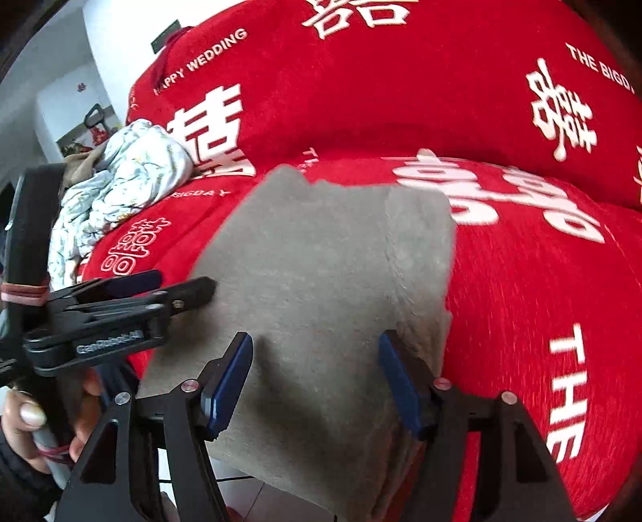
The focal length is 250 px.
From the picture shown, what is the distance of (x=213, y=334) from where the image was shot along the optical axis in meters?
0.143

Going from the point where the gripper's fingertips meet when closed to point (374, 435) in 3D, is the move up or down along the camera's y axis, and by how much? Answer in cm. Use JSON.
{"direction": "down", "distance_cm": 3.5}

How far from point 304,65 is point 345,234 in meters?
0.465

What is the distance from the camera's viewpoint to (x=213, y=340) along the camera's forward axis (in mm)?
141

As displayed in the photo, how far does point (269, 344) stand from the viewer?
0.131 m

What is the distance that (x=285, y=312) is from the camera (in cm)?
14.2

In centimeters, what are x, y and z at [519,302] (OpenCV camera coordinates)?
(15.7, 2.2, 14.1)

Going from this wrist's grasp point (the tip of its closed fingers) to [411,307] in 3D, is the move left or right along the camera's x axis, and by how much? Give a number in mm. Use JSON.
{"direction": "right", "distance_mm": 49}

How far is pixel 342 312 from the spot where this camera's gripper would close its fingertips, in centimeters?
2.2

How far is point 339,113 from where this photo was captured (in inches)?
15.83

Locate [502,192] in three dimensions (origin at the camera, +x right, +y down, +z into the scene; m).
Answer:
(0.261, -0.113, 0.256)

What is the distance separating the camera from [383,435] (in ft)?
0.297

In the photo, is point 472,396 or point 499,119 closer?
point 472,396

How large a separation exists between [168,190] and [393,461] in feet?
2.435

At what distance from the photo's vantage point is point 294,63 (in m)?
0.393

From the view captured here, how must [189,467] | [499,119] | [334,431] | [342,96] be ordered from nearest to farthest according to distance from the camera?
[189,467] < [334,431] < [499,119] < [342,96]

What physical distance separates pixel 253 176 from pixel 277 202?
437 mm

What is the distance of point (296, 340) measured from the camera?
129 mm

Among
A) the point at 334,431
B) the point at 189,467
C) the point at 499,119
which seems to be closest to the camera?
the point at 189,467

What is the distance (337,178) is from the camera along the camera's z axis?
38.0 cm

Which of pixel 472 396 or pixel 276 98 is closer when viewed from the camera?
pixel 472 396

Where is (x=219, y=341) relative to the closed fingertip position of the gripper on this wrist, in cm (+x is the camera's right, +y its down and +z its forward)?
(-6.0, 0.4, 1.0)

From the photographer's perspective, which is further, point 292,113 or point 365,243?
point 292,113

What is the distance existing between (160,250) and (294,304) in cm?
37.3

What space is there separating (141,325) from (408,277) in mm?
142

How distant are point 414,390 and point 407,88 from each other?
463mm

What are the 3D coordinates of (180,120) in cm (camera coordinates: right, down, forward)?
(-43.2, -49.5, 59.4)
